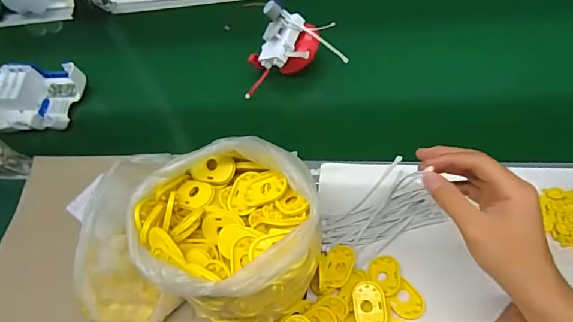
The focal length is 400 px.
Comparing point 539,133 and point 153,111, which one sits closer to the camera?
point 539,133

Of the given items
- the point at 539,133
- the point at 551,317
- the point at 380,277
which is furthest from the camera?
the point at 539,133

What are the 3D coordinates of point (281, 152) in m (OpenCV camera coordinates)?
(-0.006, -0.007, 0.390)

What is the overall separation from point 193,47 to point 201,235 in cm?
83.3

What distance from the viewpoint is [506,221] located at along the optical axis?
35.3 cm

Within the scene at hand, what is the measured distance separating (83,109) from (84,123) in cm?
3.0

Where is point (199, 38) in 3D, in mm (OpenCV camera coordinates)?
(-243, -341, 1123)

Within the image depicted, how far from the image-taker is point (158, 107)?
4.025 feet

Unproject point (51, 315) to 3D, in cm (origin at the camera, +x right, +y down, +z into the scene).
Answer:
(-44.9, 29.5, 73.2)

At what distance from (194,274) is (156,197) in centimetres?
12.4

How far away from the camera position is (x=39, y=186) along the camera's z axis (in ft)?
2.342

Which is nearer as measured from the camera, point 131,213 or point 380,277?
point 131,213

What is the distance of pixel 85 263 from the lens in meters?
0.483

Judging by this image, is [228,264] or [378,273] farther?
[378,273]

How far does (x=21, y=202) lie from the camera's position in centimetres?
67.3

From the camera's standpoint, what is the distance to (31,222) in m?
0.691

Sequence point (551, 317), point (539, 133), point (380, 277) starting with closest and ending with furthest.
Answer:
point (551, 317), point (380, 277), point (539, 133)

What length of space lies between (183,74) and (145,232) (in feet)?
2.824

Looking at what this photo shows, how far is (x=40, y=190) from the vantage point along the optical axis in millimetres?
716

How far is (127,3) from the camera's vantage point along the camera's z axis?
0.955 m

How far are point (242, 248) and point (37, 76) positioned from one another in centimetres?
68.2

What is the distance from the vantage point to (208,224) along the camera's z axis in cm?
42.7

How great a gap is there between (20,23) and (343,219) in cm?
104.9
